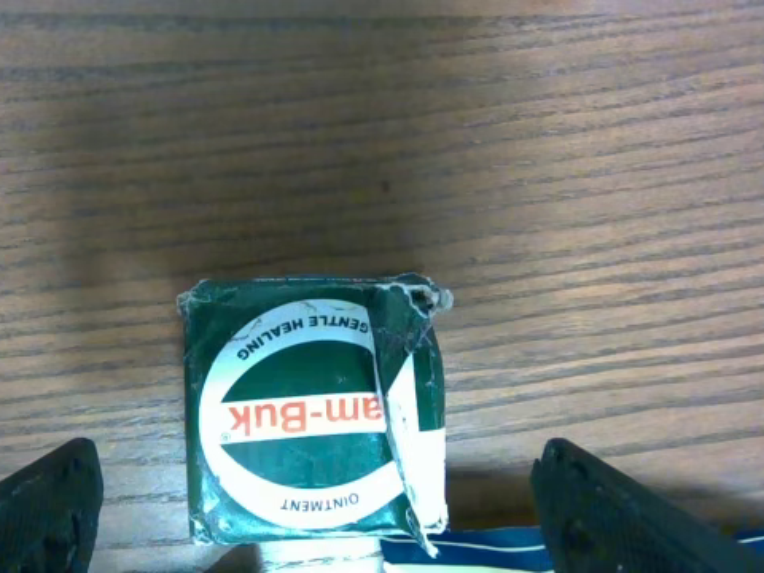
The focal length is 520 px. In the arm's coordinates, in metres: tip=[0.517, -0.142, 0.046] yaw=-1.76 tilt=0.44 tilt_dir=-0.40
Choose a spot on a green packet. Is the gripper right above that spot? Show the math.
Green packet: at (315, 376)
Spot straight below the gripper: (299, 431)
Gap right in the image ≈ 0.004 m
Gap up in the image ≈ 0.013 m
Image right, in the arm's axes = (cos(yaw), sin(yaw)) = (cos(-1.76), sin(-1.76)) = (-0.188, -0.982)
Image up, in the arm's axes = (-sin(yaw), cos(yaw)) = (0.982, -0.188)
Move = gap right × image right + gap up × image up = 0.004 × (-0.188, -0.982) + 0.013 × (0.982, -0.188) = (0.012, -0.006) m
New position = tip + move = (0.517, -0.142) + (0.012, -0.006) = (0.529, -0.148) m
Distance to move = √(0.012² + (-0.006)²) = 0.013 m
Lined up (within 0.02 m)? 0.013 < 0.02, so yes
